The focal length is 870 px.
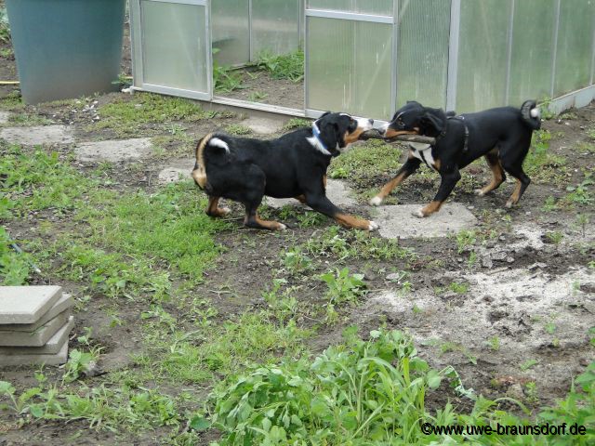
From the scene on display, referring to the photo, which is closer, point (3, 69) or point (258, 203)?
point (258, 203)

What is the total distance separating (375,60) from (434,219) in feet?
9.08

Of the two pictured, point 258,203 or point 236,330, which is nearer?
point 236,330

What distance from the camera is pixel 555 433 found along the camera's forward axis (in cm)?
414

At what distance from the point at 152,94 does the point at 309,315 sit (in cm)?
689

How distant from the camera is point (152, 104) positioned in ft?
38.7

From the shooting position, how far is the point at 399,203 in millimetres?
8359

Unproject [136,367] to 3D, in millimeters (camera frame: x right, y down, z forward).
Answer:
(-1009, 904, 5453)

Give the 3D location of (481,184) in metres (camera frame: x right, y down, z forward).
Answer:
(1.86, -0.39, 8.85)

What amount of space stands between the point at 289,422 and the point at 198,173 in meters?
3.54

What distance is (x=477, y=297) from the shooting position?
6238 millimetres

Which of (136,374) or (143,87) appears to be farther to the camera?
(143,87)

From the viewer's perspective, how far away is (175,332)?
233 inches

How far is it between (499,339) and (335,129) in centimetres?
283

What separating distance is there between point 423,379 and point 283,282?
2.12m

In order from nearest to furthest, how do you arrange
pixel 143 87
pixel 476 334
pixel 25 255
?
pixel 476 334
pixel 25 255
pixel 143 87

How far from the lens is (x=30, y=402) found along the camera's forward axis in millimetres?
4984

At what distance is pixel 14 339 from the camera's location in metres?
5.35

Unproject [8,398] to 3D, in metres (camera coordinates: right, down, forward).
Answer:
(-1.67, 1.01, 5.04)

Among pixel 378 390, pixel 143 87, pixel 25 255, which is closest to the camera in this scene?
pixel 378 390

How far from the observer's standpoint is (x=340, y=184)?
29.2 feet

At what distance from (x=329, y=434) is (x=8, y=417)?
5.97ft

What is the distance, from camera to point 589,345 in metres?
5.42
